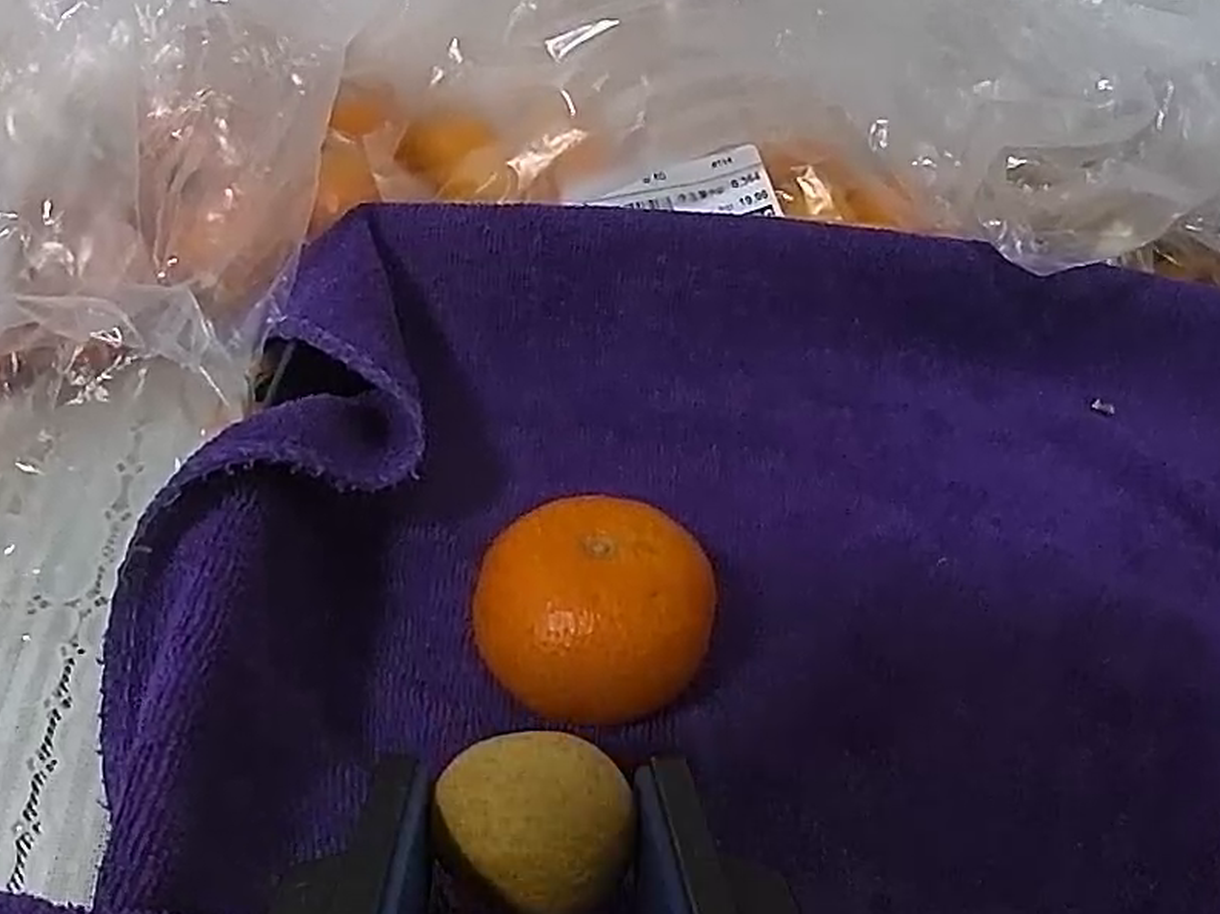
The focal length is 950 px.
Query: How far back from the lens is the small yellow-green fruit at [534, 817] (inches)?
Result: 4.2 inches
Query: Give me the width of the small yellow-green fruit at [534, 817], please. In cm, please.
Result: 2.4 centimeters
